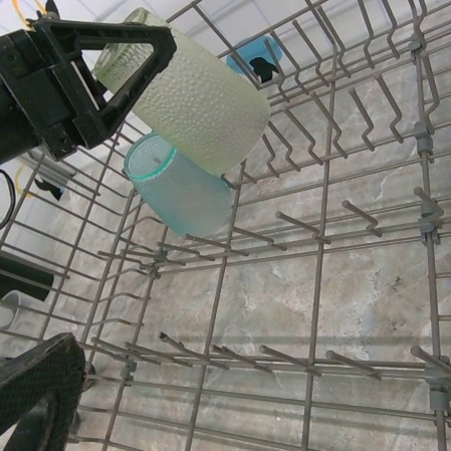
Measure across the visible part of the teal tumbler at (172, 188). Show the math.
True span ≈ 11.9 cm
Edge pixels: (125, 156), (225, 223)
Span in pixels = √((225 - 125)² + (223 - 156)²) = 120 px
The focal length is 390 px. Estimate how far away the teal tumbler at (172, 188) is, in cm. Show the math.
Distance = focal length · true span / span in pixels = 390 · 11.9 / 120 = 38.7 cm
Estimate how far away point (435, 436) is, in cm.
25.0
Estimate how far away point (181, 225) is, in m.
0.392
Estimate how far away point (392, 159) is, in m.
0.372
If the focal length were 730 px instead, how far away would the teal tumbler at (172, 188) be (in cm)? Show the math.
Distance = focal length · true span / span in pixels = 730 · 11.9 / 120 = 72.4 cm
